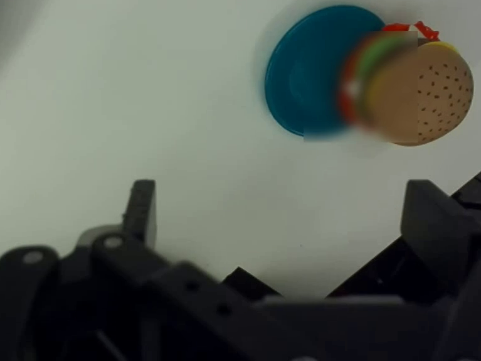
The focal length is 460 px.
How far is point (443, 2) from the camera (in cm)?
32.7
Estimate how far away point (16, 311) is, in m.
0.091
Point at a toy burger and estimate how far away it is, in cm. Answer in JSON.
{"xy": [391, 86], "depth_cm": 28.0}
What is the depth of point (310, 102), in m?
0.343
